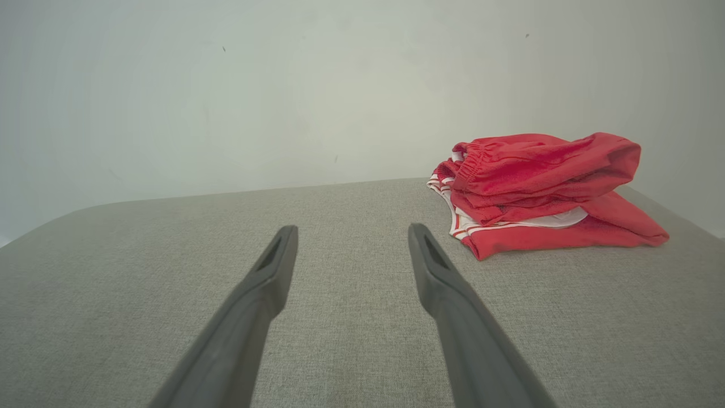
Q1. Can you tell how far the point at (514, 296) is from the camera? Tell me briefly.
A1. About 0.226 metres from the camera.

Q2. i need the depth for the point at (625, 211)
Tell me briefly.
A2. It's 0.270 metres away.

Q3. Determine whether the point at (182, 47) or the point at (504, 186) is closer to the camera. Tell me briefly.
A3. The point at (504, 186) is closest.

